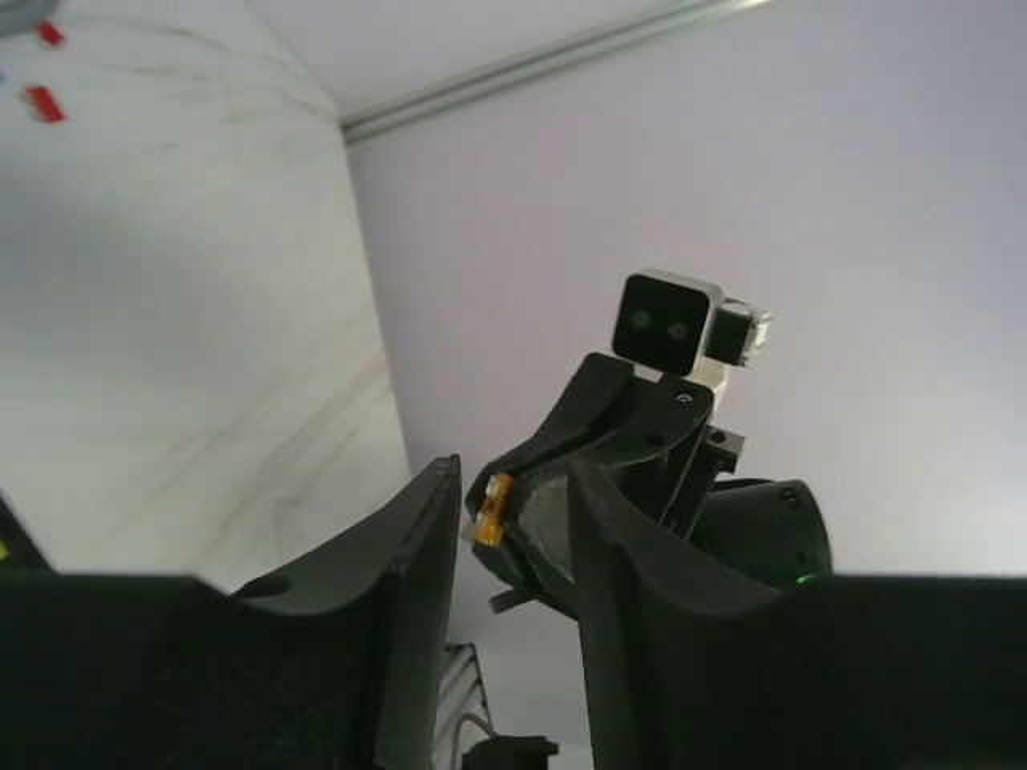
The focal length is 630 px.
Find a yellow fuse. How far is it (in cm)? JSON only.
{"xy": [490, 517], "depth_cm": 16.3}
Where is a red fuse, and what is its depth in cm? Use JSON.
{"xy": [48, 111], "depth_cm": 35.6}
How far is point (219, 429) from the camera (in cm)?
43.2
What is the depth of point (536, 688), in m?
0.786
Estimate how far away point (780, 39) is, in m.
0.719
